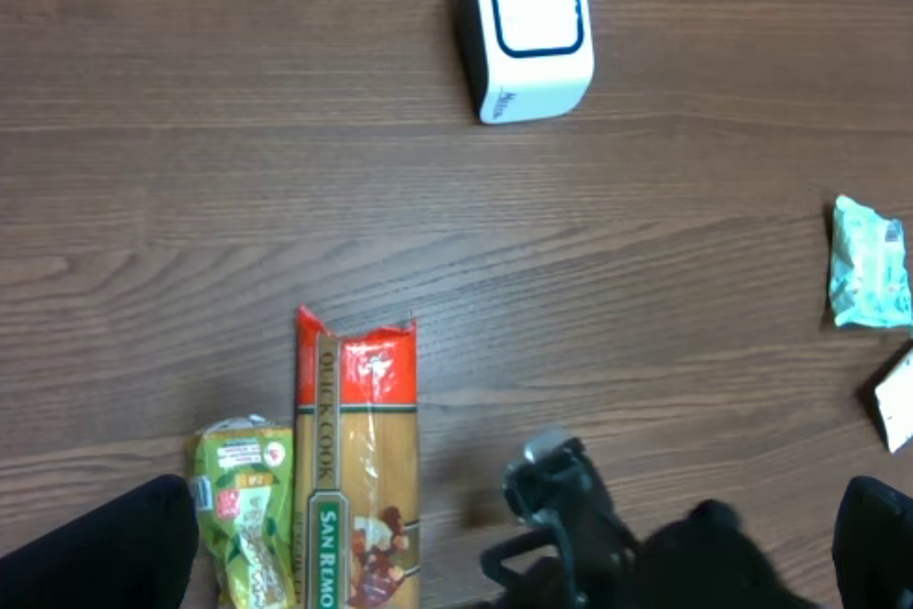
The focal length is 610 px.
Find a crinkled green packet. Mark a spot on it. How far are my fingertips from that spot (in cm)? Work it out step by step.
Where the fingertips would meet: pixel (499, 511), depth ≈ 9.5 cm
Crinkled green packet: pixel (870, 282), depth ≈ 56.3 cm
Ahead = object depth - fingertip depth = 56.3 - 9.5 = 46.8 cm
Right of the fingertips ≈ 34.1 cm
Down from the fingertips ≈ -4.7 cm
Total distance = √(ahead² + right² + down²) = √(46.8² + 34.1² + (-4.7)²) = 58.1 cm
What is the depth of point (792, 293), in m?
0.562
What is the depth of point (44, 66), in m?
0.411
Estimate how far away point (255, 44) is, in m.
0.458
